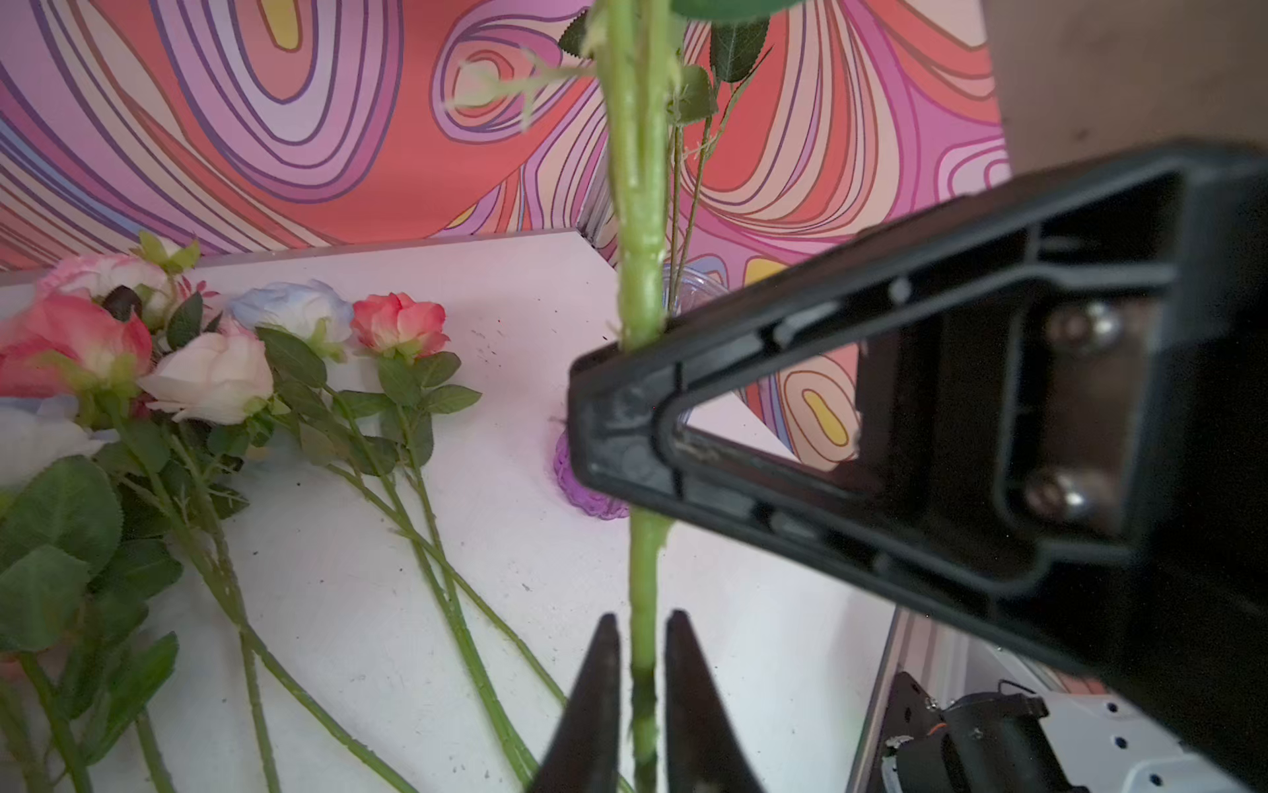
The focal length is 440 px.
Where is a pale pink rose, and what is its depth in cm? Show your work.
Pixel: (213, 381)
Endpoints: (205, 333), (205, 419)
Apparent size = 419 - 333 = 86 px
True size ≈ 5.1 cm
Distance from the camera = focal length * true size / apparent size = 440 * 5.1 / 86 = 26.1 cm
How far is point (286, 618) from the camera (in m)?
0.286
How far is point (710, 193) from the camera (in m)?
0.684
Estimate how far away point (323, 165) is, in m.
0.473
